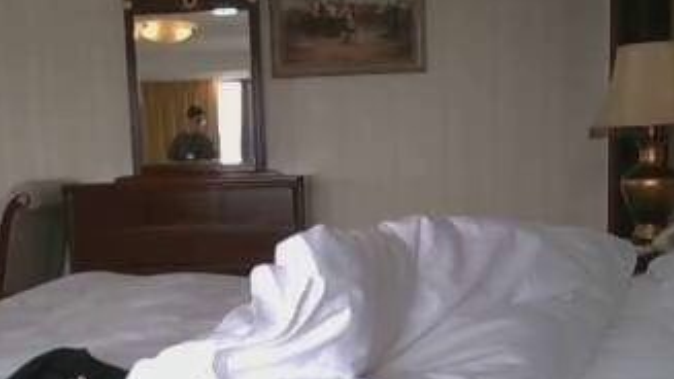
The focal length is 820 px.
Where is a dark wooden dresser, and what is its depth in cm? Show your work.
Pixel: (219, 221)
Edges: (69, 228), (304, 221)
Span in pixels = sqrt((304 - 69)**2 + (228 - 221)**2) = 235 px
Actual span ~ 112.2 cm
Depth = focal length * actual span / span in pixels = 820 * 112.2 / 235 = 391.5 cm
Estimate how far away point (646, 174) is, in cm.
289.8
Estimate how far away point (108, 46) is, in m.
4.23
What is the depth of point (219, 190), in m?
3.83
